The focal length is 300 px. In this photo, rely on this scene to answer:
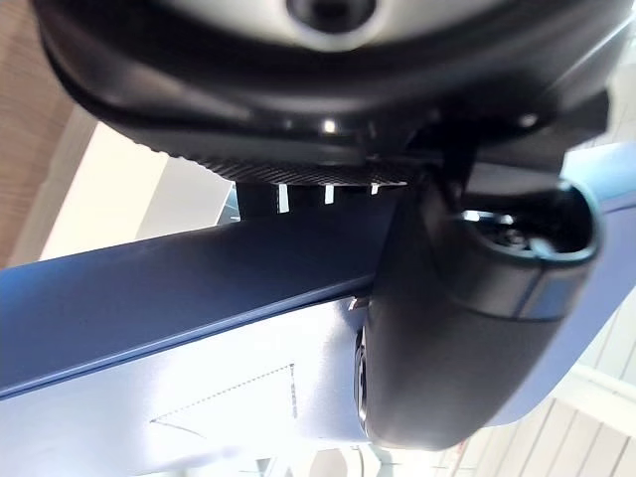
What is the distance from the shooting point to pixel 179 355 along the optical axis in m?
0.080

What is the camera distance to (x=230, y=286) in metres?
0.085

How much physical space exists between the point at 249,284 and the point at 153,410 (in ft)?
0.174

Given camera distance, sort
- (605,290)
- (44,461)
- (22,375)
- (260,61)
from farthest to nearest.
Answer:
1. (605,290)
2. (44,461)
3. (22,375)
4. (260,61)

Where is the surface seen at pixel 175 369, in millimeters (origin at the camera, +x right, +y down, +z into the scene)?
(-44, 33, 83)

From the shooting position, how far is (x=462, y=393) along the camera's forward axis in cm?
6.0

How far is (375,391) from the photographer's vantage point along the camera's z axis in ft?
0.256

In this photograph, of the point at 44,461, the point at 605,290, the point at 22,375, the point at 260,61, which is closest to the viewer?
the point at 260,61

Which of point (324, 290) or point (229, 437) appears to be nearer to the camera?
point (324, 290)

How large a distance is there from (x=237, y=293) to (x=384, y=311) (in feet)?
0.136

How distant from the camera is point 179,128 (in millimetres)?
52

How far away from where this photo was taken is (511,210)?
0.053 m

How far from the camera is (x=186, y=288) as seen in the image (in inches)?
3.33

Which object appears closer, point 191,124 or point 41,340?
point 191,124

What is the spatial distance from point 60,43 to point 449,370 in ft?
0.285

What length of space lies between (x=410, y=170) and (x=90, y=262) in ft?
0.322

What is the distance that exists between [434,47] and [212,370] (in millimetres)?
94

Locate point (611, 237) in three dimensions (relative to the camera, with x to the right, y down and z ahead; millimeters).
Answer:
(102, -6, 106)

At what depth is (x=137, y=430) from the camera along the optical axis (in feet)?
0.323

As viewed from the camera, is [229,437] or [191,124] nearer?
[191,124]

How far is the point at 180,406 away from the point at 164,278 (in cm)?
4.4

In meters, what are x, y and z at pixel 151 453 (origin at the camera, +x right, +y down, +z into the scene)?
(-0.068, 0.076, 0.112)

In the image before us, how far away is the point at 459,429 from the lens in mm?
66
